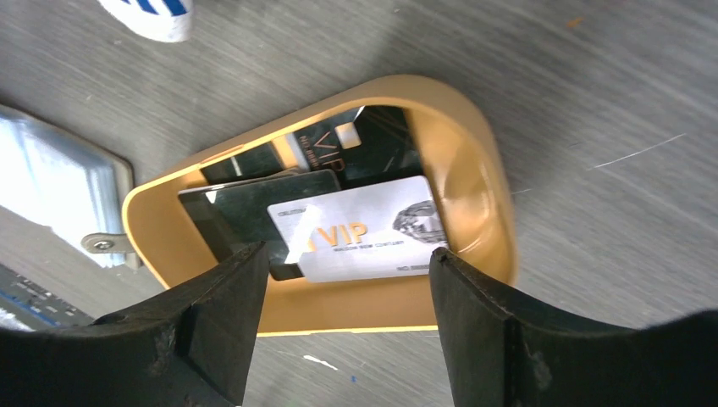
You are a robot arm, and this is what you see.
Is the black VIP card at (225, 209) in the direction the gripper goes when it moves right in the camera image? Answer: no
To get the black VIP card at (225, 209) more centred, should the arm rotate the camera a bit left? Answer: yes
